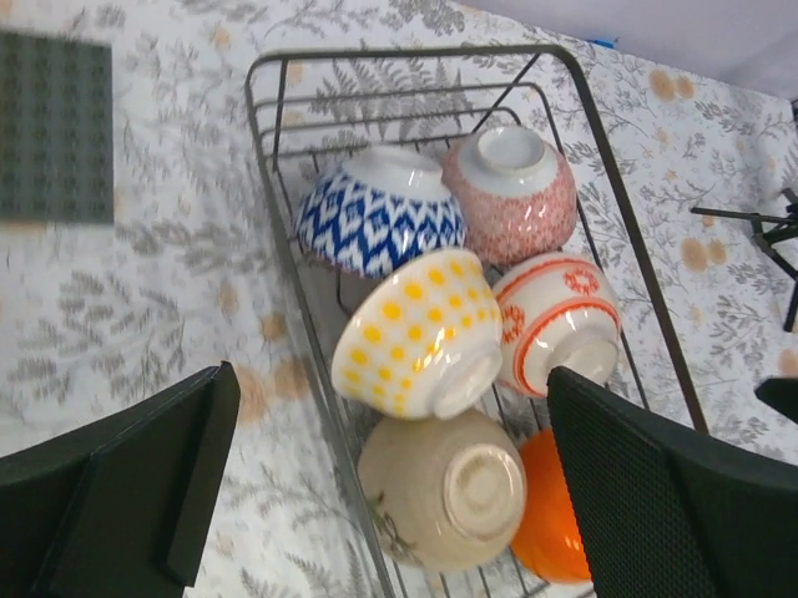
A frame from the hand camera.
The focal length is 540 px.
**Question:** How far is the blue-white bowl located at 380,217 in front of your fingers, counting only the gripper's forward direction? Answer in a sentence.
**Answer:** The axial distance from the jaws to the blue-white bowl located at 380,217 is 14.7 cm.

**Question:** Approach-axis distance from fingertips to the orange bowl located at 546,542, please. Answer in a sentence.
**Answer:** The forward offset of the orange bowl located at 546,542 from the gripper's fingertips along the gripper's pointing direction is 3.1 cm.

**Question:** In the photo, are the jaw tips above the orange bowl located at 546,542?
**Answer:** Yes.

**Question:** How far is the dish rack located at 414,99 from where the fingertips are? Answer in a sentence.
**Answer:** Distance from the claw tips to the dish rack is estimated at 37.8 cm.

